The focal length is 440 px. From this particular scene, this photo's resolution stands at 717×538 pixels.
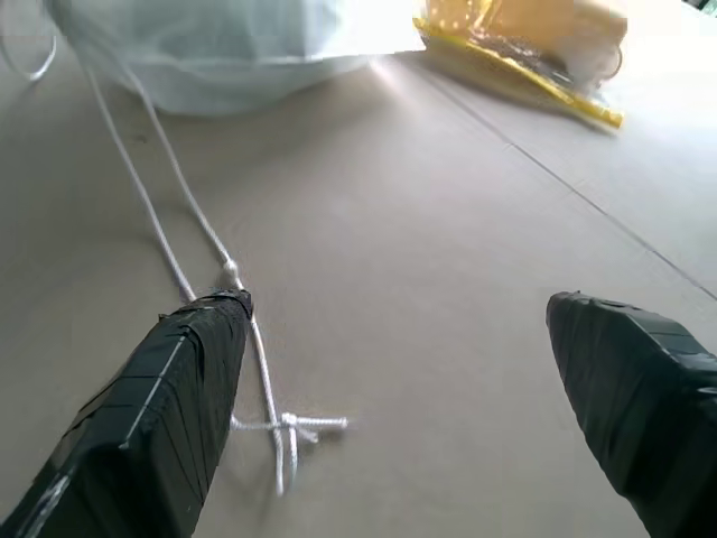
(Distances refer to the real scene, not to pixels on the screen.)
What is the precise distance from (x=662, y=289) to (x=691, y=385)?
0.896 ft

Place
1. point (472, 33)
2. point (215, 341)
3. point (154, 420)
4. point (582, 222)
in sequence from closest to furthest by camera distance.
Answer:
point (154, 420)
point (215, 341)
point (582, 222)
point (472, 33)

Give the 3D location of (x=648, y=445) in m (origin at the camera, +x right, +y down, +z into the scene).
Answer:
(0.046, 0.027, 0.067)

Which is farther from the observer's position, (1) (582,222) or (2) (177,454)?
(1) (582,222)

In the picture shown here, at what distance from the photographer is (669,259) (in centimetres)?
30.2

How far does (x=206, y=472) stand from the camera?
7.5 cm

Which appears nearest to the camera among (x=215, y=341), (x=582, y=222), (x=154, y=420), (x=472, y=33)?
(x=154, y=420)

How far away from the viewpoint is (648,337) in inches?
2.71

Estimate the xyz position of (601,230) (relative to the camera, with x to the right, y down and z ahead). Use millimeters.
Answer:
(177, -26, 310)

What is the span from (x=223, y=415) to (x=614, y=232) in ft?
1.030

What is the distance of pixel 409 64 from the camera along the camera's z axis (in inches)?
15.32

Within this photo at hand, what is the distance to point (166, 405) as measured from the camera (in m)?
0.061

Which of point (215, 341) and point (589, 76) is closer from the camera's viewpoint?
point (215, 341)

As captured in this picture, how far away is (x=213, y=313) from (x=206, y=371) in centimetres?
1.3

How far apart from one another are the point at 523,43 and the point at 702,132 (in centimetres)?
18.5

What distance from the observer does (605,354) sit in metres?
0.078

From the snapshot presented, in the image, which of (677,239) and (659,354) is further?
(677,239)

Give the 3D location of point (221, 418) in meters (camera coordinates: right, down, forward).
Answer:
(-0.024, 0.028, 0.082)

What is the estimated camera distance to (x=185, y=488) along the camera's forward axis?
6.7 centimetres

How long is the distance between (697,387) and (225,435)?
0.257 ft

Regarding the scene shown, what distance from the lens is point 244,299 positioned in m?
0.106

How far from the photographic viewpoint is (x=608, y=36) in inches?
16.85

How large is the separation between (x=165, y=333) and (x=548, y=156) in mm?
350
